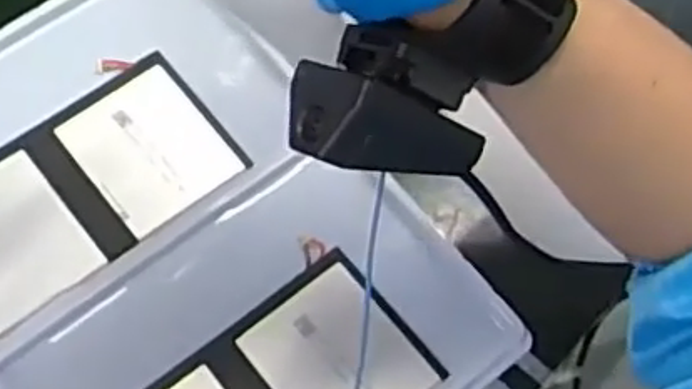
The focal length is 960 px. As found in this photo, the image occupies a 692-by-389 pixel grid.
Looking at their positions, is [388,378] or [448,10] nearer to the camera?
[448,10]

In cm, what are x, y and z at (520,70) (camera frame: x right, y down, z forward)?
(5.4, -3.8, 30.3)

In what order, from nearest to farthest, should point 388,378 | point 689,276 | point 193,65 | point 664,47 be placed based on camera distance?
point 664,47, point 689,276, point 388,378, point 193,65

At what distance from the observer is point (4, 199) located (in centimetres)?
51.3

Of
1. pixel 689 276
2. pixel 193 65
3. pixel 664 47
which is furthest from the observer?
pixel 193 65

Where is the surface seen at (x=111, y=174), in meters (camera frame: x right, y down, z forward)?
(-0.130, -0.011, 0.526)

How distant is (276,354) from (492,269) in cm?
12.4

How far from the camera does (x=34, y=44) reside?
54.6 cm

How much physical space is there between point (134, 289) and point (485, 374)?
0.190 m

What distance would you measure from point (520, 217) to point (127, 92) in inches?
9.97

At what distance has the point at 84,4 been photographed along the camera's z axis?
555mm

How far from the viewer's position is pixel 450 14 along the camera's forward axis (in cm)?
28.3

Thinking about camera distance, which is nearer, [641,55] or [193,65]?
[641,55]

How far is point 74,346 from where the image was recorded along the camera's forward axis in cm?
48.5

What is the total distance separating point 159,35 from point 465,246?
8.42 inches

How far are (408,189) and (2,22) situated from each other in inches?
9.90

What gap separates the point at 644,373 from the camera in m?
0.392

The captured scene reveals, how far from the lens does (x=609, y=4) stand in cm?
31.9

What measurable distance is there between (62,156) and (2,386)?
5.16 inches

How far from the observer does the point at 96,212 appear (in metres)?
0.517

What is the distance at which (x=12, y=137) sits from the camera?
52.7 cm

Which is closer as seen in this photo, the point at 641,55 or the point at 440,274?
the point at 641,55

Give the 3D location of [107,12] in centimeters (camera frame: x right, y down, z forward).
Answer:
(-13.8, -10.5, 55.6)
